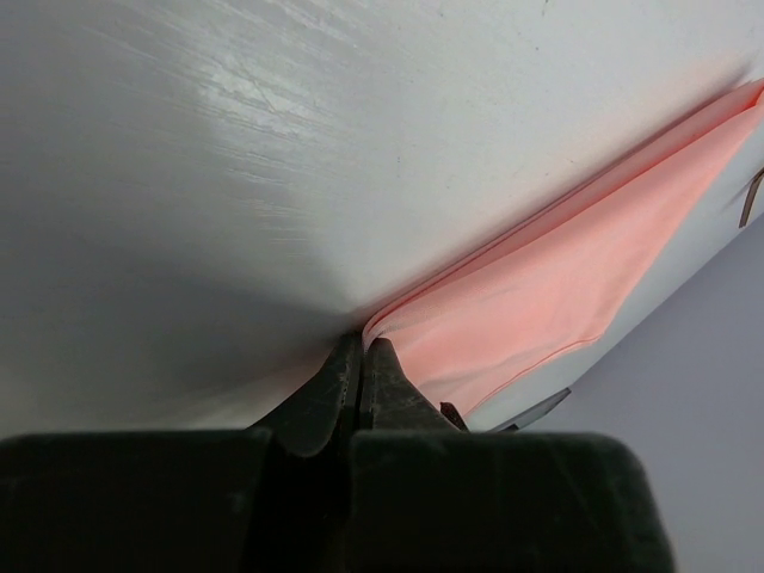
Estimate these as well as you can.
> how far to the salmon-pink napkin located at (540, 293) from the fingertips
Roughly 10.7 cm.
